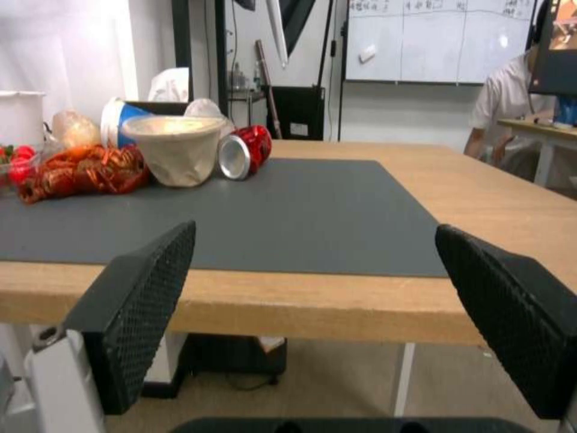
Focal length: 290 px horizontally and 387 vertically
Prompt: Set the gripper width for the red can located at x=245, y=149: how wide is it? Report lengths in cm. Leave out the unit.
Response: 7.7

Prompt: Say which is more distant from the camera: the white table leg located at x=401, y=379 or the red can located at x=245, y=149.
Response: white table leg

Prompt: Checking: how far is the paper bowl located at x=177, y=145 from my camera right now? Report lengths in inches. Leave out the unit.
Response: 14.6

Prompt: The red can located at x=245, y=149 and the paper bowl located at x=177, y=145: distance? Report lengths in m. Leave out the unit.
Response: 0.108

